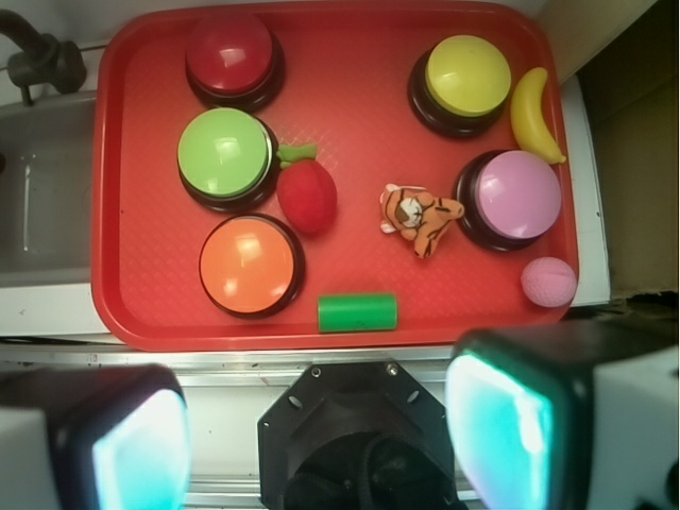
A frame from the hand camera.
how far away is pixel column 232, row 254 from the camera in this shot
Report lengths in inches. Depth: 10.5 inches.
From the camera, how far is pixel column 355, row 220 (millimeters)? 300 millimeters, roughly.
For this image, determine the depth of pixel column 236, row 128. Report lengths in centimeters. Its depth is about 27.0 centimeters.
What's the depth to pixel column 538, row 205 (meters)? It's roughly 0.270 meters from the lens.
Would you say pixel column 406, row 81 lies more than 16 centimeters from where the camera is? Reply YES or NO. YES
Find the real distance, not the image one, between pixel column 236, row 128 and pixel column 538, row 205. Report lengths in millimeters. About 245 millimeters apart.
